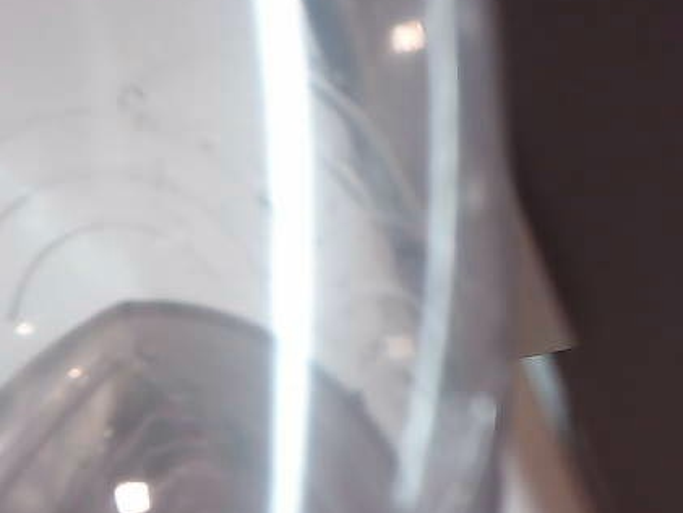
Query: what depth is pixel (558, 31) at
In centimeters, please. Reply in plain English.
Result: Depth: 54.4 cm.
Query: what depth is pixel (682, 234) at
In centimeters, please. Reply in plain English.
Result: Depth: 54.5 cm.
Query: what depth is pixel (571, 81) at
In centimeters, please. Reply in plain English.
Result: Depth: 54.9 cm.
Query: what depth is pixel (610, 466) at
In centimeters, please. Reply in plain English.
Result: Depth: 62.2 cm.
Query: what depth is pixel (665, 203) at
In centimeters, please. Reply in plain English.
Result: Depth: 54.3 cm.
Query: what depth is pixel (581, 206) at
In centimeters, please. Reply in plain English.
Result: Depth: 57.0 cm.
